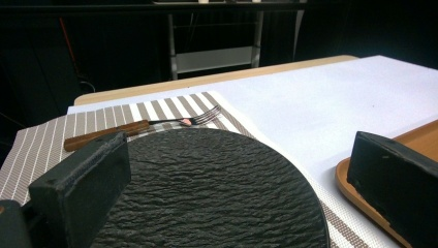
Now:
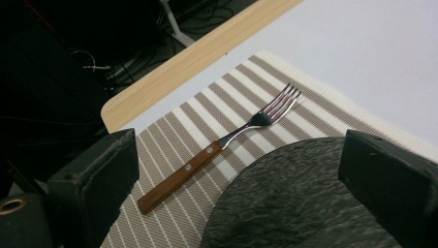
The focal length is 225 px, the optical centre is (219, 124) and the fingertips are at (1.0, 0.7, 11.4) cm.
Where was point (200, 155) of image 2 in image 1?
[130, 124]
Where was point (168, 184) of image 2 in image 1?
[96, 134]
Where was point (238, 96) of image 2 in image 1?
[180, 107]
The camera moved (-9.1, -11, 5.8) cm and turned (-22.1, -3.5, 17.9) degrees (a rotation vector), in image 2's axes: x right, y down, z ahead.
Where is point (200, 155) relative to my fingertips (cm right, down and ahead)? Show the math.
Same point in image 1: (130, 124)
Lens distortion: small
With the camera's turn undone = (130, 124) rotated by (22.1, 3.5, -17.9) degrees = (132, 63)
Disparity in y = 63 - 155 = -92 px
Pixels from centre = 63 - 124 = -61 px
Depth = (focal length × move down - pixels from centre × move ahead) / disparity = (225 × (-11) - (-61) × 5.8) / (-92) = (-2475 - (-353.8)) / (-92) = -2121.2 / (-92) = 23.1 cm
Right of the camera = (x - centre x) × depth / focal length = (200 - 219) × 23.1 / 225 = -2.0 cm
Down from the camera = (y - centre y) × depth / focal length = (155 - 124) × 23.1 / 225 = 3.2 cm
From the fingertips = (right, down, depth) - fingertips = (-2.0, 3.2, 23.1) - (1.0, 0.7, 11.4) = (-3.0, 2.5, 11.7) cm
Between the fingers? no
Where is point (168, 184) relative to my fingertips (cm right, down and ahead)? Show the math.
Same point in image 1: (96, 134)
Lens distortion: small
With the camera's turn undone = (96, 134) rotated by (22.1, 3.5, -17.9) degrees = (106, 83)
Disparity in y = 83 - 184 = -101 px
Pixels from centre = 83 - 124 = -41 px
Depth = (focal length × move down - pixels from centre × move ahead) / disparity = (225 × (-11) - (-41) × 5.8) / (-101) = (-2475 - (-237.8)) / (-101) = -2237.2 / (-101) = 22.2 cm
Right of the camera = (x - centre x) × depth / focal length = (168 - 219) × 22.2 / 225 = -5.0 cm
Down from the camera = (y - centre y) × depth / focal length = (184 - 124) × 22.2 / 225 = 5.9 cm
From the fingertips = (right, down, depth) - fingertips = (-5.0, 5.9, 22.2) - (1.0, 0.7, 11.4) = (-6.0, 5.2, 10.8) cm
Between the fingers? no
